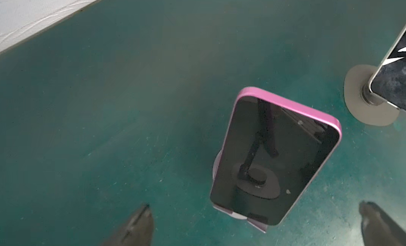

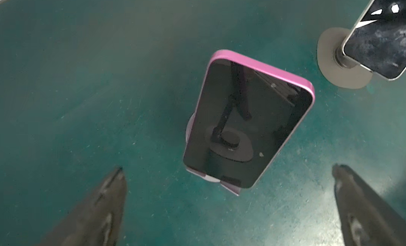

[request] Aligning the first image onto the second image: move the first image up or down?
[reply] Up
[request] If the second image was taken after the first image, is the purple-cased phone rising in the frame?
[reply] Yes
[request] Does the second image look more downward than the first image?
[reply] Yes
